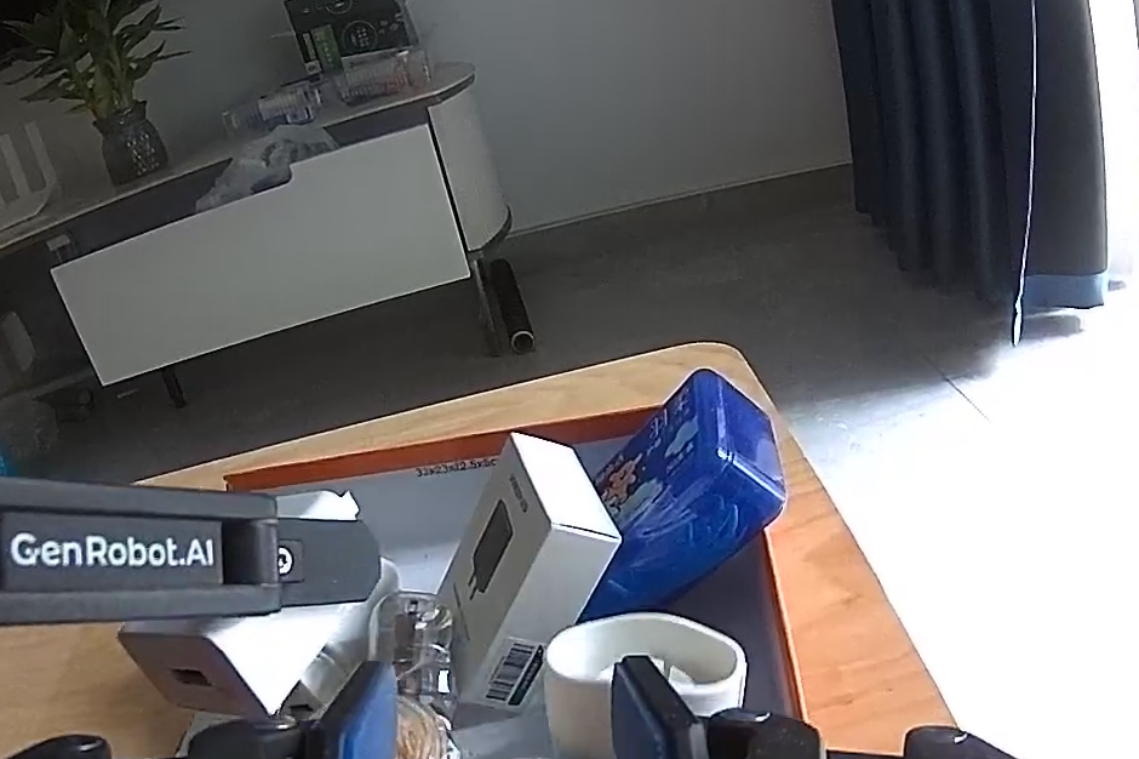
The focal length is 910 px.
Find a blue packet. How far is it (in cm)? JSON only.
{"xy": [698, 480], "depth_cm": 27.3}
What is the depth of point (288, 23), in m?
1.45
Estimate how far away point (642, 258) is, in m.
1.64
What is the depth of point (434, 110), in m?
1.23
